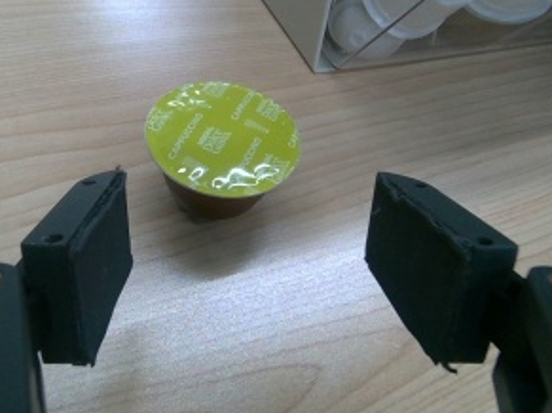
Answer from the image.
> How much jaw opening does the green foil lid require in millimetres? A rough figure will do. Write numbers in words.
fifty-two millimetres
